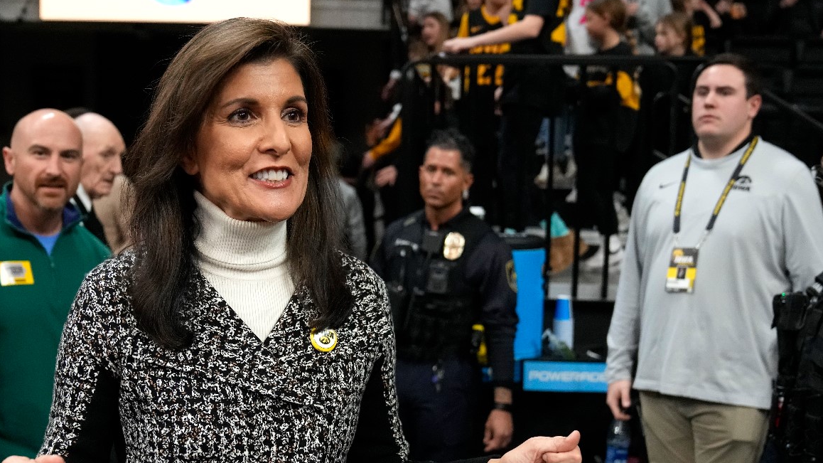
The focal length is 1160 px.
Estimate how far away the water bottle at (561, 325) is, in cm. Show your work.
Edge pixels: (567, 294), (567, 347)
Physical size ~ 25.9 cm
Apparent size = 347 - 294 = 53 px
Depth = focal length * physical size / apparent size = 1160 * 25.9 / 53 = 566.9 cm
